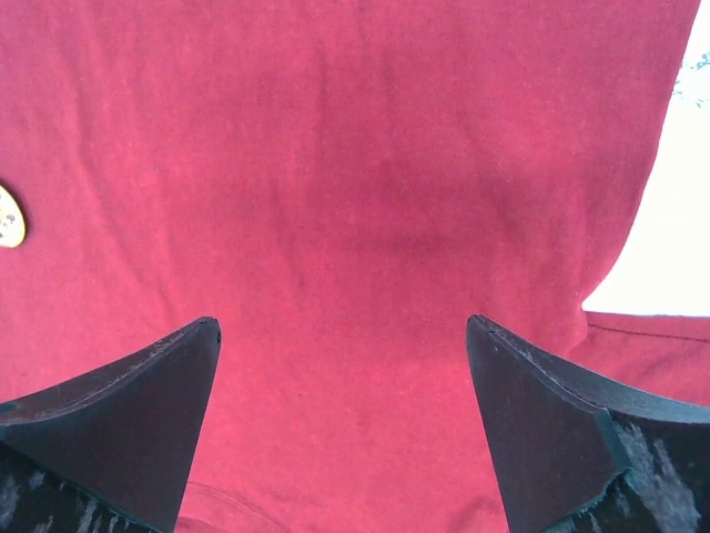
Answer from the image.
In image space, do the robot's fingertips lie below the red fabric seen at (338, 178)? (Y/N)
Y.
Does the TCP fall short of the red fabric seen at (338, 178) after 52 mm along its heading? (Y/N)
Y.
